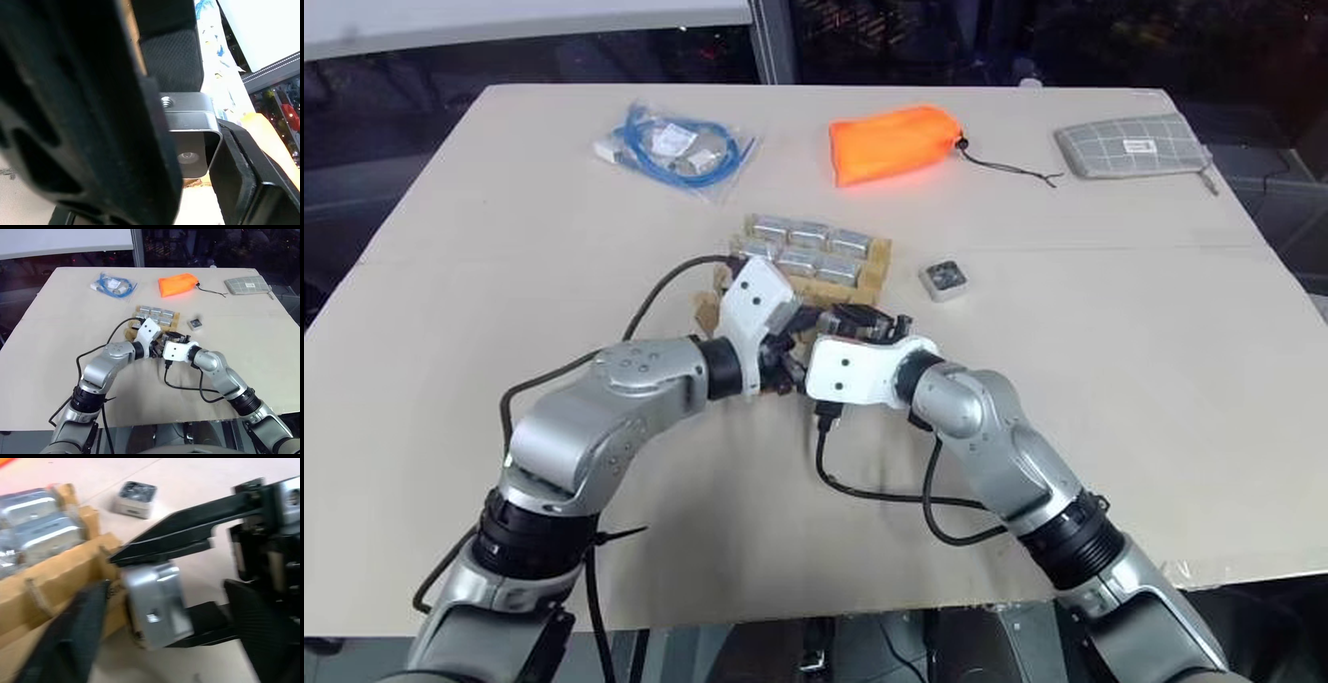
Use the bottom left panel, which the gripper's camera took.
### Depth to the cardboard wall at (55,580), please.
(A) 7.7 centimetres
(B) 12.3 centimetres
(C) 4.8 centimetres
B

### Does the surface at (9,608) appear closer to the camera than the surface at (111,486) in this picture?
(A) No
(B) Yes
B

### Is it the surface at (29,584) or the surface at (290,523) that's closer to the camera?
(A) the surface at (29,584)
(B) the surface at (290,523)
B

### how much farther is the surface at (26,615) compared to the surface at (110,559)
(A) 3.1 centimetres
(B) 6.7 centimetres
A

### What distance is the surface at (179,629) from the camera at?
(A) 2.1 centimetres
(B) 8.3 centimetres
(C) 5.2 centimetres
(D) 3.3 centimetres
B

